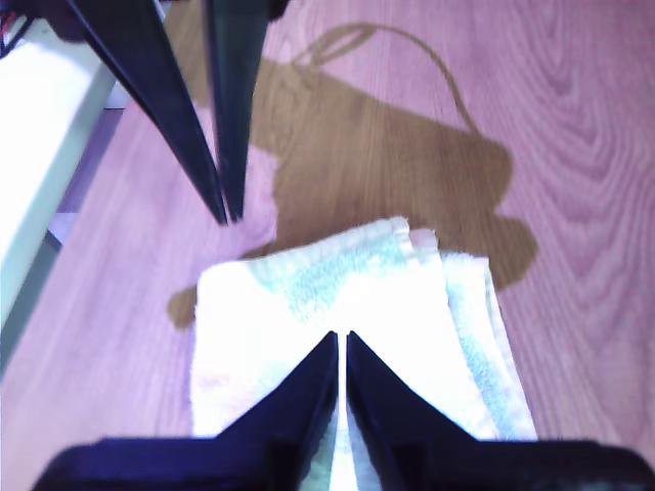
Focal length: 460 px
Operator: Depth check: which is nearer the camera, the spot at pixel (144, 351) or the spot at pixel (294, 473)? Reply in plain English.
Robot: It looks like the spot at pixel (294, 473) is nearer.
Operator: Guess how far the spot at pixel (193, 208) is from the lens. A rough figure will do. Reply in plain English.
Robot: 26 centimetres, roughly.
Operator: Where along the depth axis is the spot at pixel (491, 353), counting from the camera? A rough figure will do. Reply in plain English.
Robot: Maybe 18 centimetres.
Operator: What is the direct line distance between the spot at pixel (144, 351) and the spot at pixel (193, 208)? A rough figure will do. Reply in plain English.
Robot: 8 centimetres
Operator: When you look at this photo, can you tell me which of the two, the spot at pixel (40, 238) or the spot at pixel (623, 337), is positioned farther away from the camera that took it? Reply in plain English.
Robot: The spot at pixel (40, 238) is the more distant one.
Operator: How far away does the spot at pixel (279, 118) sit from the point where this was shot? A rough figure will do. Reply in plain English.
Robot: Approximately 29 centimetres.
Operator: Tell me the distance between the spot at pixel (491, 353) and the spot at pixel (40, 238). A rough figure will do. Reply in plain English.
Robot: About 28 centimetres.
